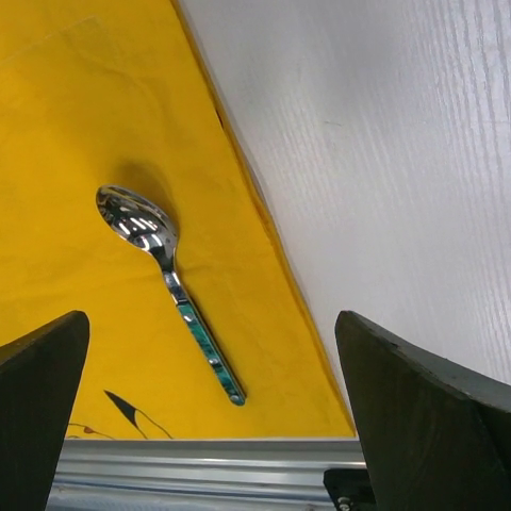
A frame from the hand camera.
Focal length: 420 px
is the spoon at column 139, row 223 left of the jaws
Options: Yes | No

Yes

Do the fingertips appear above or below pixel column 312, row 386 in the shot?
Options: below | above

above

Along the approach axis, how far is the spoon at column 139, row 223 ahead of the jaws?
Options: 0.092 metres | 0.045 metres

0.092 metres

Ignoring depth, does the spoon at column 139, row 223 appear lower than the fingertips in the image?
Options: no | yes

no

